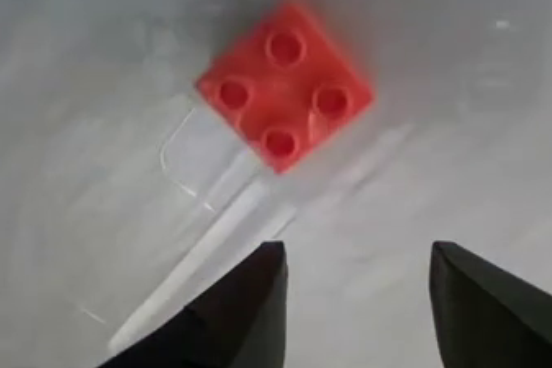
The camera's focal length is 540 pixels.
Query: Please work out how wide the four-stud orange block at pixel (285, 80) is. Report lengths in cm. Number only.
Result: 3.2
Query: I'd like the distance from the camera to the four-stud orange block at pixel (285, 80). Report lengths in cm. Number only.
Result: 13.0
